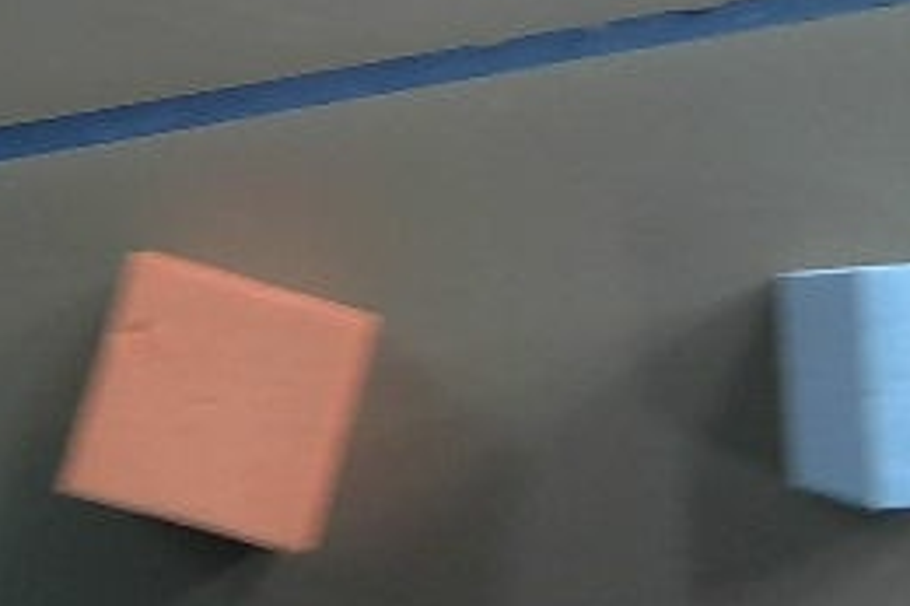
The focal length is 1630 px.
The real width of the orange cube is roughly 6 centimeters.
